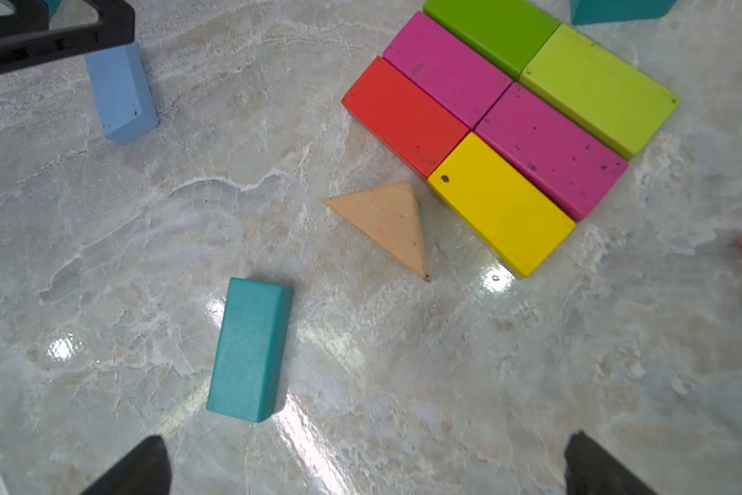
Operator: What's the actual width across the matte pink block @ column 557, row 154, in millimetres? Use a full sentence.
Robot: Edge to edge, the matte pink block @ column 557, row 154 spans 31 millimetres.
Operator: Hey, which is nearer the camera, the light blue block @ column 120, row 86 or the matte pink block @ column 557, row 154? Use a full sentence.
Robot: Between the light blue block @ column 120, row 86 and the matte pink block @ column 557, row 154, the one closer to the camera is the matte pink block.
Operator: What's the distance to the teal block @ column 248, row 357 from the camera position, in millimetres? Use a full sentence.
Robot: The estimated depth of the teal block @ column 248, row 357 from the camera is 196 millimetres.
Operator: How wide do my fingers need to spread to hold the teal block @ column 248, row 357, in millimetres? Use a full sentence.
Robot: Edge to edge, the teal block @ column 248, row 357 spans 32 millimetres.
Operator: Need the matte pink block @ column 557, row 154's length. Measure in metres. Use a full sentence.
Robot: Judging from the image, the matte pink block @ column 557, row 154 is about 0.06 metres long.
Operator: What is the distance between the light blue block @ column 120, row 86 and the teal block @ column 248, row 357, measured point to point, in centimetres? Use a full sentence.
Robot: The distance separating the light blue block @ column 120, row 86 and the teal block @ column 248, row 357 is roughly 17 centimetres.
